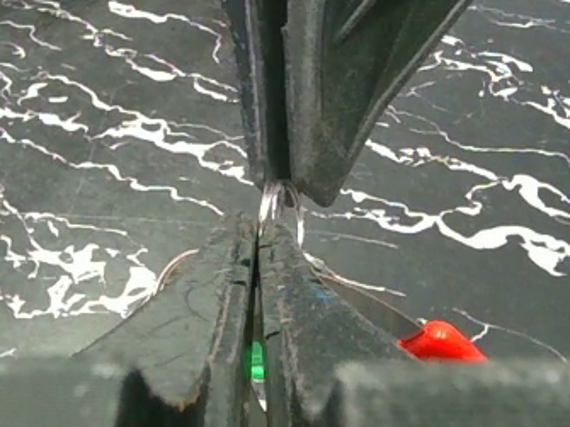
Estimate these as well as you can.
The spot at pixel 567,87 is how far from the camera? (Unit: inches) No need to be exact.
18 in
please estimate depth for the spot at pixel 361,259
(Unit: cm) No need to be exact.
36 cm
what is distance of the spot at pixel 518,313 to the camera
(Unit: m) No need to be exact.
0.34 m
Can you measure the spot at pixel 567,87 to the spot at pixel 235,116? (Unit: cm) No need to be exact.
21 cm
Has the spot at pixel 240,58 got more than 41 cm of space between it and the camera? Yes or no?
no
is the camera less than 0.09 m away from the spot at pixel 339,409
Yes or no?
yes
